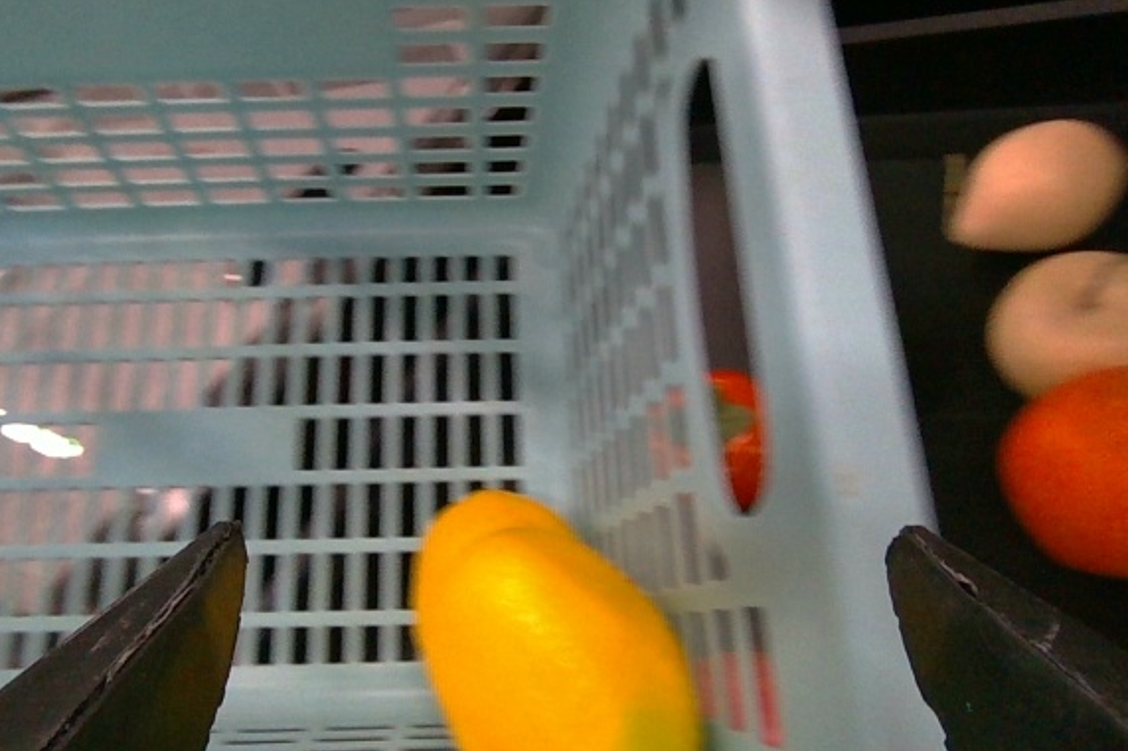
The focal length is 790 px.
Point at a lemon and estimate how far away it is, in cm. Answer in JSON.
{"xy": [556, 665], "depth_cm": 19.5}
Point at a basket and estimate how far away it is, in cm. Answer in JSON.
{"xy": [279, 204], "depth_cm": 33.7}
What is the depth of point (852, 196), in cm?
15.1
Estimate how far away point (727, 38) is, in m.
0.172
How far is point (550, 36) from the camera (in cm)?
26.0
